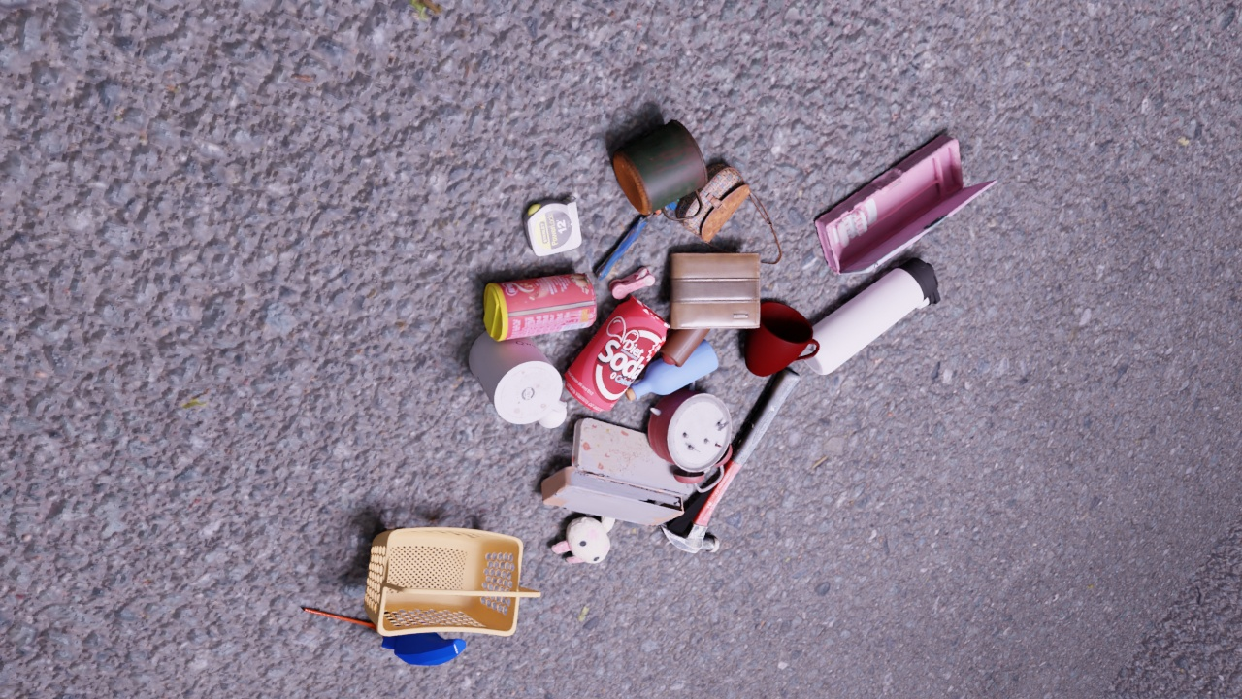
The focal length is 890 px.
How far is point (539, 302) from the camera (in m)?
1.015
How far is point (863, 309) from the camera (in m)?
1.281
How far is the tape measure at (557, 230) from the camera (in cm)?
103.5
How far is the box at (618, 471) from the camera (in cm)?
125.4
